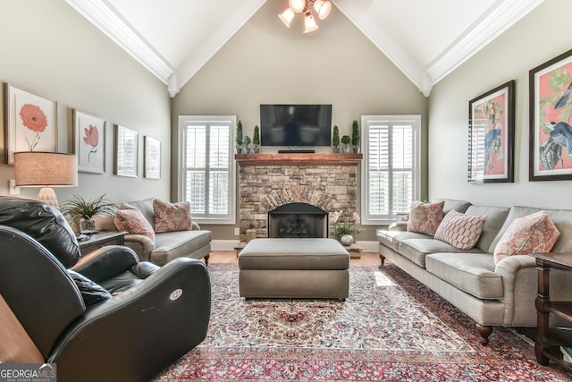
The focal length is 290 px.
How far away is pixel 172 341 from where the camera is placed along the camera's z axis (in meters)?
1.62

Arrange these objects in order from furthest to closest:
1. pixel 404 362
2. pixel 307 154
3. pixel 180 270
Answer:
pixel 307 154
pixel 404 362
pixel 180 270

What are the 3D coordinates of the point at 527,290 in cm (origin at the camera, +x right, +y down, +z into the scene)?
(166, 68, 201)

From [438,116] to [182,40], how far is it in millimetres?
4297

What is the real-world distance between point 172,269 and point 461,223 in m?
2.98

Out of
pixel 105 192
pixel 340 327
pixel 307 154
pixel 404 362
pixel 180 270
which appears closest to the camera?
pixel 180 270

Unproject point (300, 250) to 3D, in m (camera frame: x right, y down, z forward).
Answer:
(0.15, 0.59, 2.91)

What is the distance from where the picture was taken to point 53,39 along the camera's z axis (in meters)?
2.72

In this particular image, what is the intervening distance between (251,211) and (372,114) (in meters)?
2.71

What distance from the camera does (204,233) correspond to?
13.2 ft

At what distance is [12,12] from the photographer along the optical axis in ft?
7.63

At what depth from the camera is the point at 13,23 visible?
2.33m

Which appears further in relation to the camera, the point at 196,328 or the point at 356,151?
the point at 356,151

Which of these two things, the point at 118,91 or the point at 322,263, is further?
the point at 118,91

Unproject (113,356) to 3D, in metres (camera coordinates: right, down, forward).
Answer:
(-0.78, 0.75, 1.34)

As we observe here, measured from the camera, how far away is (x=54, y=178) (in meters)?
2.19

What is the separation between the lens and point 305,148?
512 cm

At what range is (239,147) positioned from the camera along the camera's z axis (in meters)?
5.02

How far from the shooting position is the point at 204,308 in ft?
5.81

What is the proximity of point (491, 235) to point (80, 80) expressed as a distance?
4530 millimetres

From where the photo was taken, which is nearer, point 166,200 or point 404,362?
point 404,362

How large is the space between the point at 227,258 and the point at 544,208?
391cm

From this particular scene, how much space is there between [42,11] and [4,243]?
2.65m
